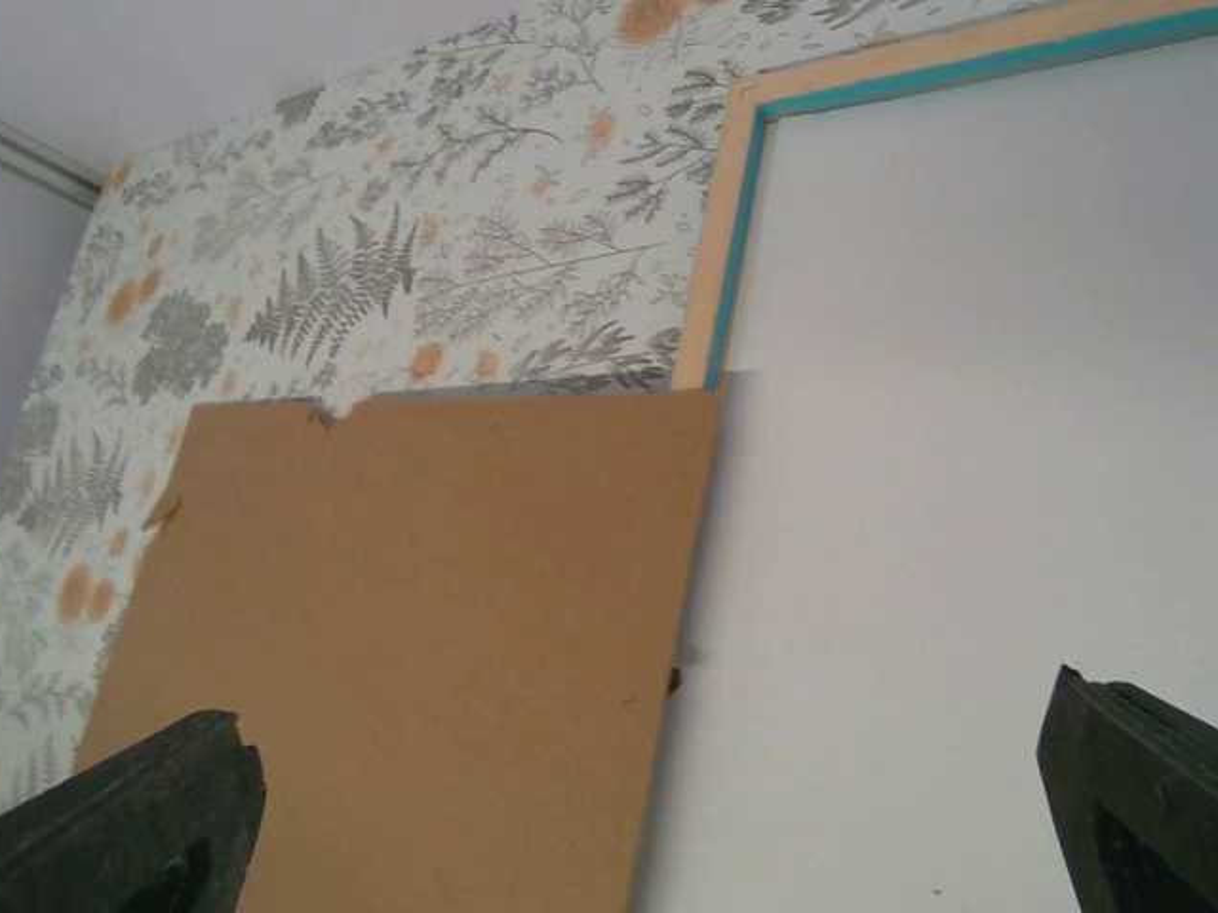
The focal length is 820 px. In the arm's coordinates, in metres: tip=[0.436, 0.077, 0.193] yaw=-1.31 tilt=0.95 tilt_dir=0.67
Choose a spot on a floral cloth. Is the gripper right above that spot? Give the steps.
Floral cloth: at (421, 233)
Going straight down, the gripper lands at: (953, 784)
Error right in the picture ~ -0.242 m
Error up in the picture ~ 0.291 m
Picture right, in the arm's axes = (cos(yaw), sin(yaw)) = (cos(-1.31), sin(-1.31)) = (0.258, -0.966)
Picture up, in the arm's axes = (-sin(yaw), cos(yaw)) = (0.966, 0.258)
Move = error right * picture right + error up * picture up = -0.242 * (0.258, -0.966) + 0.291 * (0.966, 0.258) = (0.219, 0.309) m
Target = tip + move = (0.436, 0.077) + (0.219, 0.309) = (0.655, 0.386) m
Length of the move = sqrt(0.219**2 + 0.309**2) = 0.379 m
Lined up (within 0.02 m)? 0.379 >= 0.02, so no
